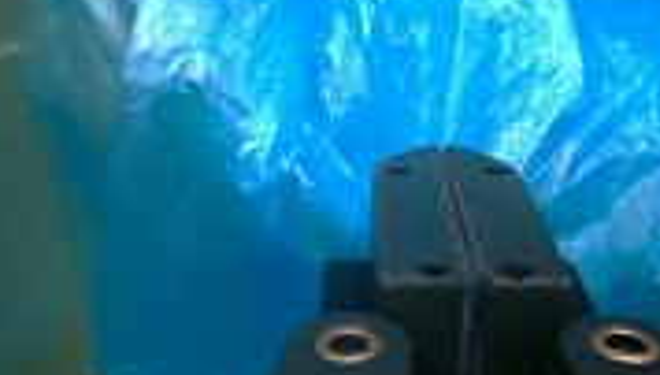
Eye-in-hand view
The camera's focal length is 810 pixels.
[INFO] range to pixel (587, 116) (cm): 10.4
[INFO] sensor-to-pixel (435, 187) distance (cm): 9.5
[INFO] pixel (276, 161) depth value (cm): 10.2
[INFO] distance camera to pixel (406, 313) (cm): 7.7
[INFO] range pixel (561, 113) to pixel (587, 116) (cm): 0.3
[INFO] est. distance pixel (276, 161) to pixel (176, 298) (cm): 3.0
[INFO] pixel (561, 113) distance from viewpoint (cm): 10.5
